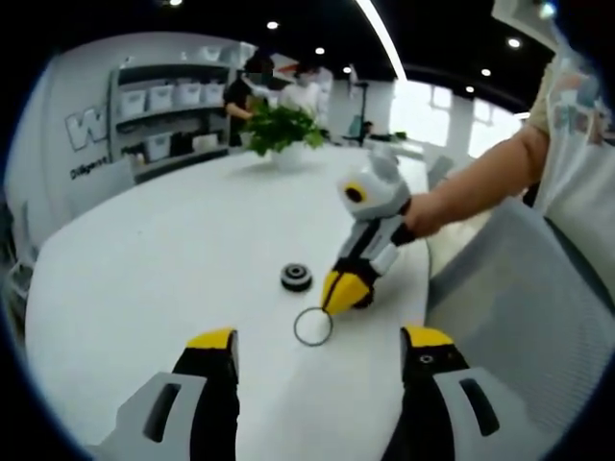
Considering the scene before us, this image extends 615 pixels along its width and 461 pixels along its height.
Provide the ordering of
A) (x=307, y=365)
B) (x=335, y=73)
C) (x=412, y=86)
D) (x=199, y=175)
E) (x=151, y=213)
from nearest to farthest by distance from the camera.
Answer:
1. (x=307, y=365)
2. (x=151, y=213)
3. (x=199, y=175)
4. (x=412, y=86)
5. (x=335, y=73)

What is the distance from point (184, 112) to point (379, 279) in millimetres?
2580

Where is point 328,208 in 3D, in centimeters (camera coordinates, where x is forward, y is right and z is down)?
(50.3, 3.4, -6.6)

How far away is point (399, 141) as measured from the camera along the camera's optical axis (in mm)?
3445

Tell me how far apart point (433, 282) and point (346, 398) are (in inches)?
9.14

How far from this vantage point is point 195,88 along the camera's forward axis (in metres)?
1.437

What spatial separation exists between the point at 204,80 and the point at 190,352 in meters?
2.952

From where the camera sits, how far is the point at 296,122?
69.6 cm

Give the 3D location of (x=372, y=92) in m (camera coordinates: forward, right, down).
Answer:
(4.047, 1.447, -3.583)

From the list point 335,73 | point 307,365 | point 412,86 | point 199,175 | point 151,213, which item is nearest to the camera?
point 307,365

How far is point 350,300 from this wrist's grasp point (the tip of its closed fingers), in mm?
89

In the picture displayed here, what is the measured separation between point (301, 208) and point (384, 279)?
10.99 inches

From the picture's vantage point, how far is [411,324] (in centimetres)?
22.3

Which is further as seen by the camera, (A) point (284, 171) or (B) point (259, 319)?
(A) point (284, 171)

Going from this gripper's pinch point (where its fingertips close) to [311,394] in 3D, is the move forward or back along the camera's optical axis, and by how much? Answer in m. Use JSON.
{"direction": "forward", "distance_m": 0.035}

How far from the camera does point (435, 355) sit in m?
0.069

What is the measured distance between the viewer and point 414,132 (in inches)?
156.91

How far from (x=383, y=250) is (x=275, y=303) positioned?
150 mm

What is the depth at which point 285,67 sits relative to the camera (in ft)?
9.381

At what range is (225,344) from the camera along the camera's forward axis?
85mm

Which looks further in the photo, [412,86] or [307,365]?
[412,86]

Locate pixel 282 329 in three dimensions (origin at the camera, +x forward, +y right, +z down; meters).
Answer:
(0.216, -0.036, 0.109)

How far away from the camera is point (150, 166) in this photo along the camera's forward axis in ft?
4.733

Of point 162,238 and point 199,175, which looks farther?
point 199,175

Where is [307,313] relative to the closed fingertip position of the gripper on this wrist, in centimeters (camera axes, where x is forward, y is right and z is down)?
(12.4, -1.2, 3.8)

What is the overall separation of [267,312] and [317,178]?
60.6 cm

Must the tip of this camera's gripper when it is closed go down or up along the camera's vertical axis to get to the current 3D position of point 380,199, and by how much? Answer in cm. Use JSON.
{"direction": "up", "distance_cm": 9.8}
